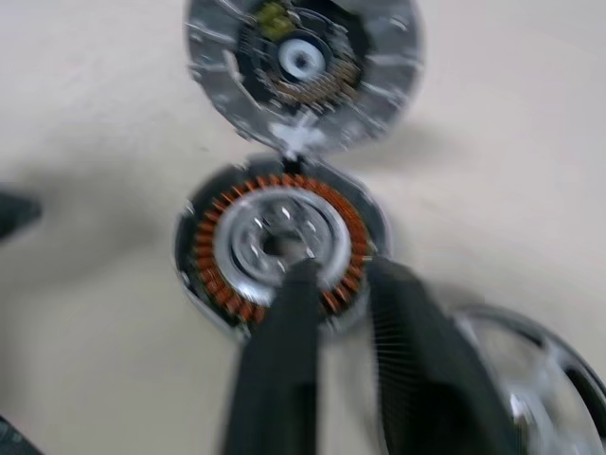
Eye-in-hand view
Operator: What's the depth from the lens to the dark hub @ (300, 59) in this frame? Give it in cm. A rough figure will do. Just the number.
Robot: 15
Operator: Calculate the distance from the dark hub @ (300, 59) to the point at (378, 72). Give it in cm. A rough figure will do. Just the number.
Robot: 3
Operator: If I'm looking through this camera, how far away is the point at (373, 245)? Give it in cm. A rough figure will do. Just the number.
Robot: 17
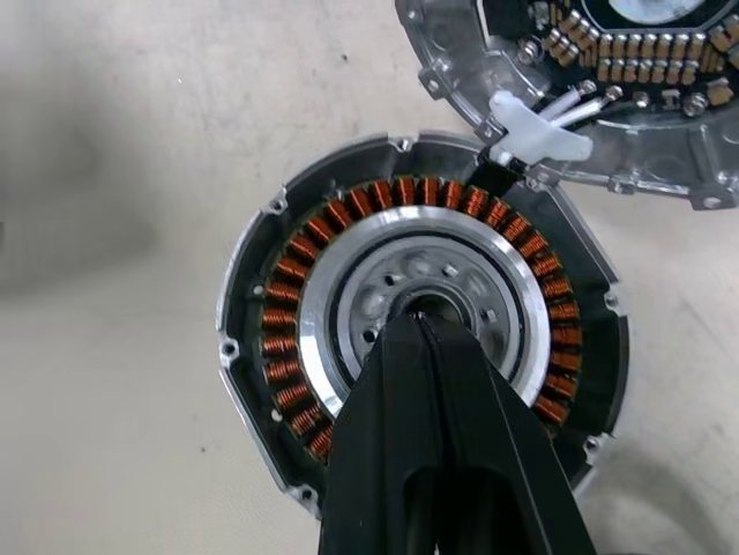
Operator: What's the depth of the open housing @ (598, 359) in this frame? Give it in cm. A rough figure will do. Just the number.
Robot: 11
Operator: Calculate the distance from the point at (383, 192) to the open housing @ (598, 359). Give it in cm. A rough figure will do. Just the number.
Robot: 7
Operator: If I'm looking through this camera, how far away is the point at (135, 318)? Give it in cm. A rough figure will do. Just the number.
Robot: 13
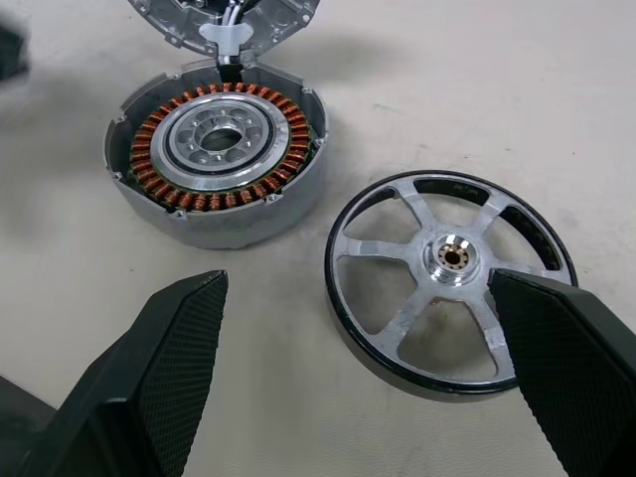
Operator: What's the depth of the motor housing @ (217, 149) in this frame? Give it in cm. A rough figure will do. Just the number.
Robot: 18
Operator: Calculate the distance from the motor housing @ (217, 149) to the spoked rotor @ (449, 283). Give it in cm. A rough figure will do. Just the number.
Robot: 11
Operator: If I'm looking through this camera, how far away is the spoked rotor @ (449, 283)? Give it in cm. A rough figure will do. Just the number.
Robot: 13
